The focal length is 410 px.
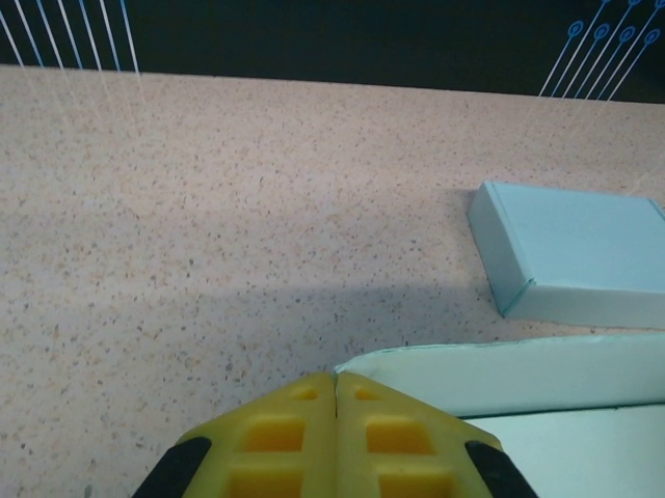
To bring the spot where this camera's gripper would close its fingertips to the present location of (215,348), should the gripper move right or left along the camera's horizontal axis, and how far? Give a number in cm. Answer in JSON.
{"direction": "left", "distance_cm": 7.2}

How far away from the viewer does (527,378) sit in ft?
0.479

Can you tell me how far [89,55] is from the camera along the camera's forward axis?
418 millimetres

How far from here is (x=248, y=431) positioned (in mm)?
68

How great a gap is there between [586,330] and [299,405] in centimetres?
29.0

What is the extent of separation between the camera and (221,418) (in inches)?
2.76

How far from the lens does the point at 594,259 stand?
281mm

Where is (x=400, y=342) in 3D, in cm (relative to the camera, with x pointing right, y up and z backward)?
(4.4, -6.2, -26.4)

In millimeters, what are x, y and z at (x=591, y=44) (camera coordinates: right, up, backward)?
(321, 253, -495)

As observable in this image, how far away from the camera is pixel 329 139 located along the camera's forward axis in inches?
15.85

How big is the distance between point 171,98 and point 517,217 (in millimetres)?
349

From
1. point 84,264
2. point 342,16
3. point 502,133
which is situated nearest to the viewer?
point 84,264

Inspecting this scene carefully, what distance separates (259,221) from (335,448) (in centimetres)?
26.7

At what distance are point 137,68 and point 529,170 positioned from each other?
1.416ft

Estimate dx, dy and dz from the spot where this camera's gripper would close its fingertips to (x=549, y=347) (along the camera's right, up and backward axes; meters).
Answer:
(0.074, 0.000, -0.046)

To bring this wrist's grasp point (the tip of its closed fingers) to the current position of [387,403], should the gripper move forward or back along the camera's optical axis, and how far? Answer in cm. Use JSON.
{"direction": "back", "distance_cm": 1.7}

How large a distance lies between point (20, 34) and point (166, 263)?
1.034 feet

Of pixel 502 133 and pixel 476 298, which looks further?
pixel 502 133

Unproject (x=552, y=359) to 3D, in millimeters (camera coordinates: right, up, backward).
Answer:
(78, -39, -142)

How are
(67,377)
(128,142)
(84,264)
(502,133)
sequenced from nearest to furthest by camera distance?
(67,377)
(84,264)
(128,142)
(502,133)

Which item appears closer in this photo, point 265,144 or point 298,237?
point 298,237

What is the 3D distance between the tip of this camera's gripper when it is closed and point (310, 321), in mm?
173

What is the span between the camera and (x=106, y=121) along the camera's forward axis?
0.372m

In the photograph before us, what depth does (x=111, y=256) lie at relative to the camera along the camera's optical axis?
0.903 feet

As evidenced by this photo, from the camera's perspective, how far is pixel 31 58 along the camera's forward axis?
0.411 meters

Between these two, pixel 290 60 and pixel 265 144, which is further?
pixel 290 60

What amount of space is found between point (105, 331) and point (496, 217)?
277mm
